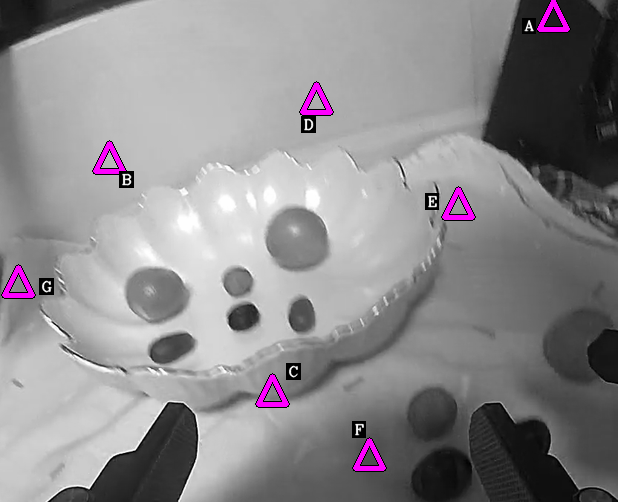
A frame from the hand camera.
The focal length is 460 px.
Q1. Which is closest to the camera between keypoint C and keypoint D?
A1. Keypoint C.

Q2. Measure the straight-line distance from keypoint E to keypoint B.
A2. Approx. 333 mm.

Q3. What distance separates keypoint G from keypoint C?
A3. Approx. 292 mm.

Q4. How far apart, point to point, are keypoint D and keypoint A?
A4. Approx. 260 mm.

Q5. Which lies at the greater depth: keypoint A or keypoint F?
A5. Keypoint A.

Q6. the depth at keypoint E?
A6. Approx. 421 mm.

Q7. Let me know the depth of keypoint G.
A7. Approx. 360 mm.

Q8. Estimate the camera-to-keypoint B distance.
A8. Approx. 394 mm.

